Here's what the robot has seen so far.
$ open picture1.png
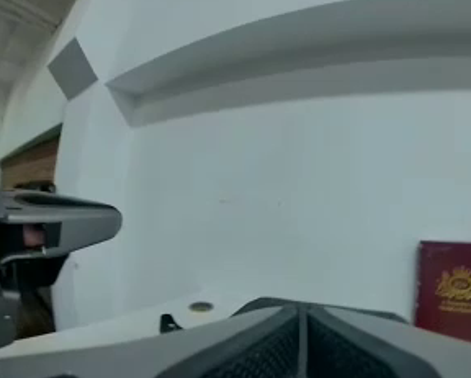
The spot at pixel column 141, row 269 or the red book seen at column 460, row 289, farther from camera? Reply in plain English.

The spot at pixel column 141, row 269 is farther.

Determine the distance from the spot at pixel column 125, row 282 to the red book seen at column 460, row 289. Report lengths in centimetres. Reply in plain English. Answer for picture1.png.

About 116.5 cm, straight-line.

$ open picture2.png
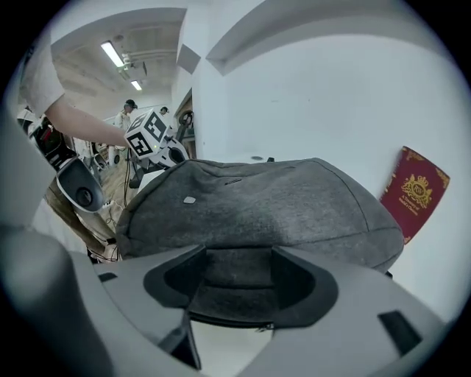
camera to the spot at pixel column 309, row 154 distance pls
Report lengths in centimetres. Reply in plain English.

I'd say 39.5 cm.

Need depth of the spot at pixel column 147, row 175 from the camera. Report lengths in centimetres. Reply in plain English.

The spot at pixel column 147, row 175 sits about 37.1 cm away.

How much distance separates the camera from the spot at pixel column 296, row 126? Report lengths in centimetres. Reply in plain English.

It's roughly 39.9 cm from the lens.

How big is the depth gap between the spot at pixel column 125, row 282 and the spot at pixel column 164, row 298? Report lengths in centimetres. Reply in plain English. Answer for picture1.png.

It's 16.2 cm farther away.

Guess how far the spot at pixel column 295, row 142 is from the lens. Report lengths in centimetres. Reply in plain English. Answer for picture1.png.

About 62.4 cm from the camera.

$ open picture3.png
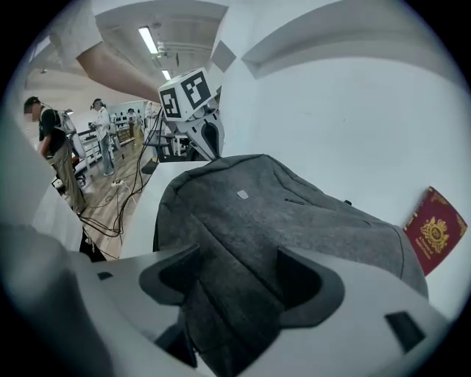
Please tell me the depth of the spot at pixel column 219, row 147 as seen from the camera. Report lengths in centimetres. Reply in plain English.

The depth is 26.1 cm.

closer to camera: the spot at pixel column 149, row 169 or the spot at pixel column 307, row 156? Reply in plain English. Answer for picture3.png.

Pretty sure it's the spot at pixel column 307, row 156.

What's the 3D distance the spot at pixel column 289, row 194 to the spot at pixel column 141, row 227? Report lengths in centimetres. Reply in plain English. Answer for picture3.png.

I'd say 26.0 cm.

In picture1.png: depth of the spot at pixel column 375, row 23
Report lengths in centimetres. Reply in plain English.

The spot at pixel column 375, row 23 sits about 45.5 cm away.

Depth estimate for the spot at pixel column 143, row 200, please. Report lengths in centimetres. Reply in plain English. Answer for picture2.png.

The depth is 14.0 cm.

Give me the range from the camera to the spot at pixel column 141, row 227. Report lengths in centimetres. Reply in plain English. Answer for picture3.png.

The spot at pixel column 141, row 227 sits about 15.0 cm away.

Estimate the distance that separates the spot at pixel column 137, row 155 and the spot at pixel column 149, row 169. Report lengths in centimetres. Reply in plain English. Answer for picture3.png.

Roughly 258.2 cm.

